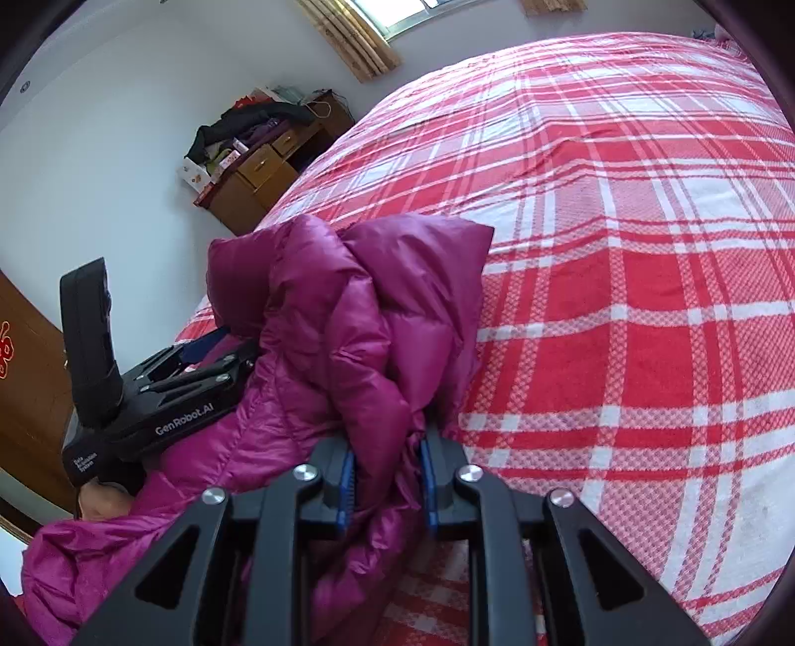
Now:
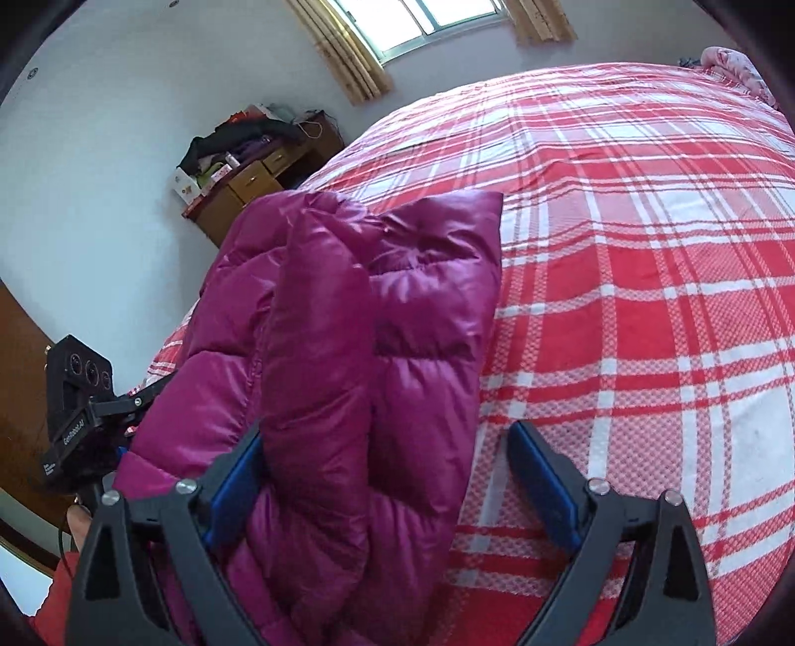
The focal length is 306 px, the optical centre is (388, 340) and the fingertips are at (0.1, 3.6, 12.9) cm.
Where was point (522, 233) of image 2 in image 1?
[524, 229]
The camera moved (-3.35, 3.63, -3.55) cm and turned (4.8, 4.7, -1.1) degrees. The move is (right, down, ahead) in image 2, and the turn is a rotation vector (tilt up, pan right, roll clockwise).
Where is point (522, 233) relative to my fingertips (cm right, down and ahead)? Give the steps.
Same point in image 1: (524, 229)
Lens distortion: too large to triangulate
Depth by eye ≈ 20.6 cm
Right of the camera ≈ 10.2 cm
Down from the camera ≈ -8.1 cm
From the fingertips = (right, down, depth) − fingertips = (10.2, -8.1, 20.6) − (0.1, 3.6, 12.9) = (10.1, -11.7, 7.7) cm
Between the fingers? no
